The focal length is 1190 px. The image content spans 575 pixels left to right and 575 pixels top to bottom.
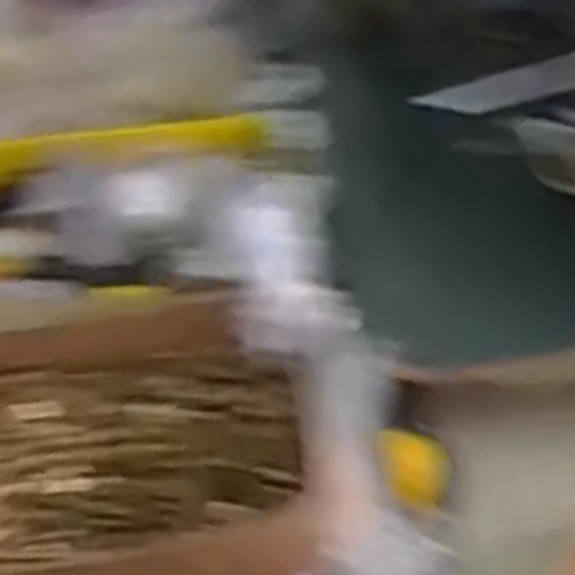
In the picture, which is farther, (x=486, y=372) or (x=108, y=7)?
(x=108, y=7)

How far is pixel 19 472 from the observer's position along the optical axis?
2.114ft

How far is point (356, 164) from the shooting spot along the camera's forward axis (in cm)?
102.3

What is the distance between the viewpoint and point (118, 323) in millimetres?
697

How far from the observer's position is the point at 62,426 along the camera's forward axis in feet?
2.192

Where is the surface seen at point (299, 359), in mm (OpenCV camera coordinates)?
(7, 41, 668)

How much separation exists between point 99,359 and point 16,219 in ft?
0.520

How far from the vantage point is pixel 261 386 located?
669 mm

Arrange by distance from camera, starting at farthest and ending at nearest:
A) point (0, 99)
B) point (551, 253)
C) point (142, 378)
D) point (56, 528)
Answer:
point (0, 99) → point (551, 253) → point (142, 378) → point (56, 528)

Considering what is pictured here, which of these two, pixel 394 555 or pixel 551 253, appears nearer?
pixel 394 555

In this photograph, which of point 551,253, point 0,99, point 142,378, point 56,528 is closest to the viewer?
point 56,528

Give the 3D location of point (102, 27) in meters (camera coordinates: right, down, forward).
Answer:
(-0.141, -0.199, 0.936)

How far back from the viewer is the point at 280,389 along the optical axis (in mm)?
661

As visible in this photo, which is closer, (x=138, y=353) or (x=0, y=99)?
(x=138, y=353)

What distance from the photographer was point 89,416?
2.212 ft

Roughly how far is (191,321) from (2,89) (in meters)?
0.323

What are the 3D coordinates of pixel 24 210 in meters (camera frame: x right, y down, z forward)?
(-0.174, -0.051, 0.809)

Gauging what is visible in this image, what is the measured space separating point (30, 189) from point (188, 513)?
301 mm

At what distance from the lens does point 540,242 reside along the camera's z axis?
79.5 centimetres

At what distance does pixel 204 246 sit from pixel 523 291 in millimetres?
218

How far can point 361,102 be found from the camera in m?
1.000

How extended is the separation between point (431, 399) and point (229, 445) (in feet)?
0.473

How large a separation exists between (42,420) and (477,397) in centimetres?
26.1
